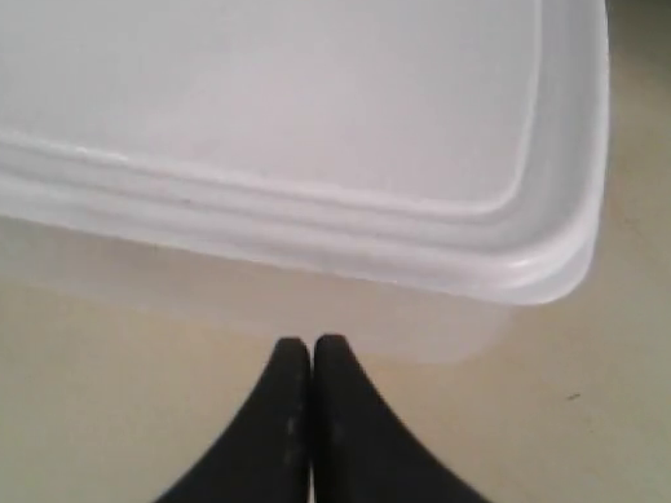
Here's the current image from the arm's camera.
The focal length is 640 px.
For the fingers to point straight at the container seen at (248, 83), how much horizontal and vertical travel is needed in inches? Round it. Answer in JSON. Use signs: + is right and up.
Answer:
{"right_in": -1, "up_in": 2}
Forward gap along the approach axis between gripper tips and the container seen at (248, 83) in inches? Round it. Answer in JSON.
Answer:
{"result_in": 2}
